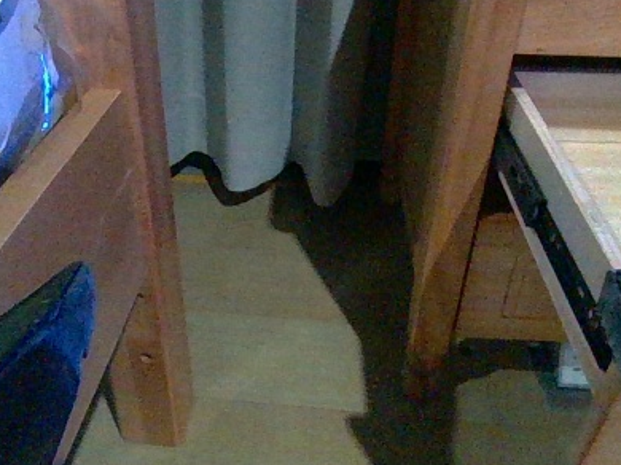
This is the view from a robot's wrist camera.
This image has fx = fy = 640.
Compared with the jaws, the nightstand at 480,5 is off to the right.
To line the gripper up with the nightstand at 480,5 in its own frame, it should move 11.9 cm to the right and 5.3 cm down.
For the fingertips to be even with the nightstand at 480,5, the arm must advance 33.4 cm.
